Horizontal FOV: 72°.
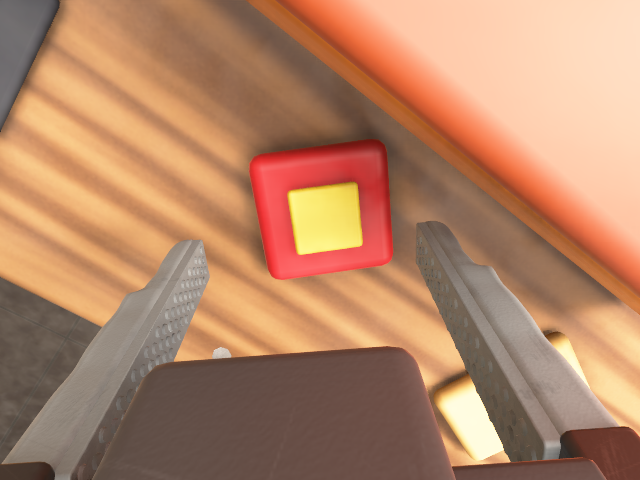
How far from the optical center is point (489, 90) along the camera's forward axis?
0.078 meters

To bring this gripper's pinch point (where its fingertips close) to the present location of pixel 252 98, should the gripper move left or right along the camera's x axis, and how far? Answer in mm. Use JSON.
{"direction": "left", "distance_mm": 24}

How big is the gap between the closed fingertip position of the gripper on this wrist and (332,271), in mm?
38

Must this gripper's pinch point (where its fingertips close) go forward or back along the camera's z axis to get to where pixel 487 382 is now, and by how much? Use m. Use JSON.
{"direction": "back", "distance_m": 0.071}

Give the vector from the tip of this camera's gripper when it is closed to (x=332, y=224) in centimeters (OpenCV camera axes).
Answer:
(0.9, -1.1, 1.9)

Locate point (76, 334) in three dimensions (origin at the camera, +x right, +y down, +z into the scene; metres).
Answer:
(-0.595, 0.231, 1.067)

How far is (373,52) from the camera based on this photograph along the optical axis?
76 millimetres

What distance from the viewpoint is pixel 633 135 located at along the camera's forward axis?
3.27 inches

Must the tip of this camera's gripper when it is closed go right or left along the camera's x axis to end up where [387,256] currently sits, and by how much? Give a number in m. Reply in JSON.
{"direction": "right", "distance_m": 0.035}

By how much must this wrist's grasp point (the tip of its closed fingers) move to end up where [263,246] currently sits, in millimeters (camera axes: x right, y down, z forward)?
(-22, -1, 31)

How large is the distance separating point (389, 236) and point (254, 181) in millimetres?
65

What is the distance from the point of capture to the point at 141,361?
106 mm

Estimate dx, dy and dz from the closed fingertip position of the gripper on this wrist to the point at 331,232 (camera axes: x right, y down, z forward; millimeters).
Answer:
(9, -7, 21)

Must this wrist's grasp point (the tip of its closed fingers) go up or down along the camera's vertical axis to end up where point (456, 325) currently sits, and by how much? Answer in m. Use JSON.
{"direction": "down", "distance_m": 0.020}

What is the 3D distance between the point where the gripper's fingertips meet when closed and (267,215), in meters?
0.031

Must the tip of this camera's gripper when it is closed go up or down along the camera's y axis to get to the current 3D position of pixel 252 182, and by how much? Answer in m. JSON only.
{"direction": "up", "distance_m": 0.028}

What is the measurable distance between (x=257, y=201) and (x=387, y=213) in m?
0.057

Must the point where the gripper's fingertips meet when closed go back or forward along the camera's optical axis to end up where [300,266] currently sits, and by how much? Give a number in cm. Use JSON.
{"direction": "forward", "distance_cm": 3.1}

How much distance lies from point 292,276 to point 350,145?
65 millimetres

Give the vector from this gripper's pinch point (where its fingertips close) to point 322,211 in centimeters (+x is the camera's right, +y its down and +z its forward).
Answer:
(0.5, -1.6, 1.7)
